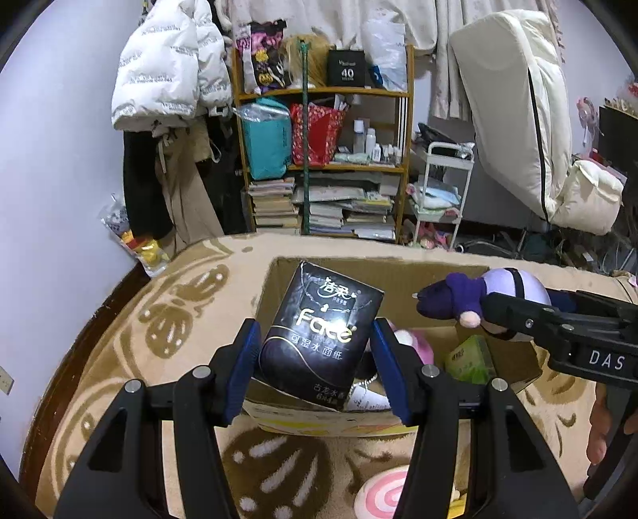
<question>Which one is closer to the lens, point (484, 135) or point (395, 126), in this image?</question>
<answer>Point (484, 135) is nearer the lens.</answer>
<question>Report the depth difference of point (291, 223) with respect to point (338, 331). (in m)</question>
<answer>Point (291, 223) is 0.981 m farther back.</answer>
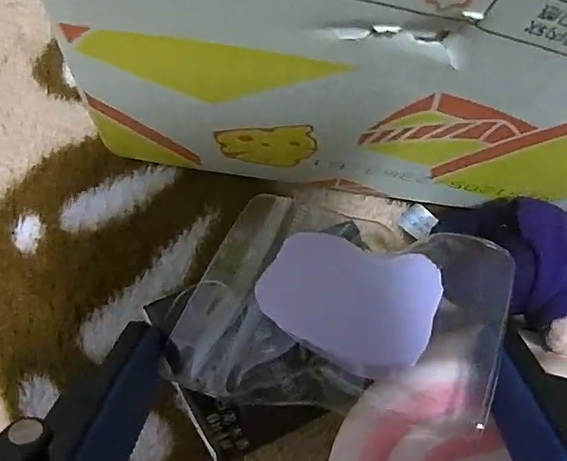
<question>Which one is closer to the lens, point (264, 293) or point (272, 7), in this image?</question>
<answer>Point (272, 7) is nearer the lens.</answer>
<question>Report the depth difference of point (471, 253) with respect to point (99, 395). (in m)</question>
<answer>Point (471, 253) is 0.031 m farther back.</answer>
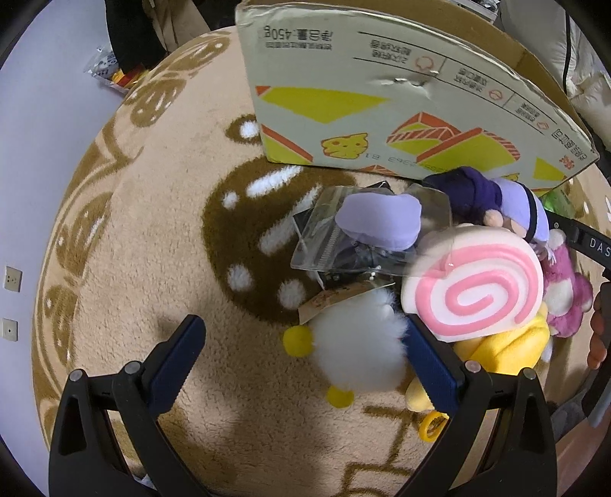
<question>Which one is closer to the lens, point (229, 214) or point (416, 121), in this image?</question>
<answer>Point (416, 121) is nearer the lens.</answer>
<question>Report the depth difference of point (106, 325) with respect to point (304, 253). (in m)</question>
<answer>Point (106, 325) is 0.022 m farther back.</answer>
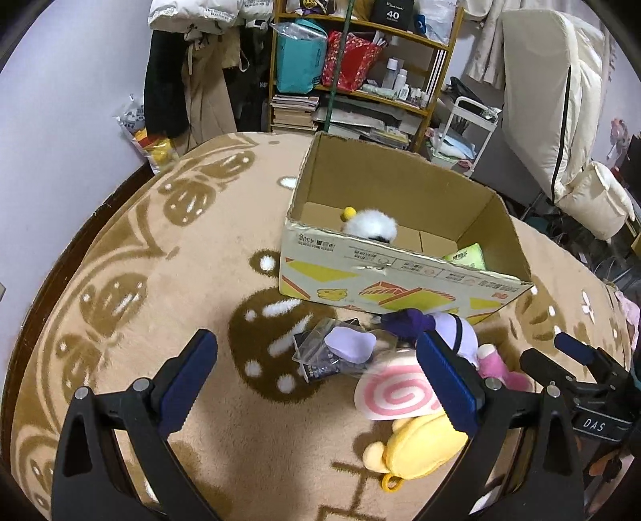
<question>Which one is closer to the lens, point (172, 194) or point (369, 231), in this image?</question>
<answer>Point (369, 231) is nearer the lens.</answer>
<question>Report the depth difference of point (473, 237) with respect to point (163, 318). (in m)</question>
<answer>Point (473, 237) is 0.075 m farther back.</answer>
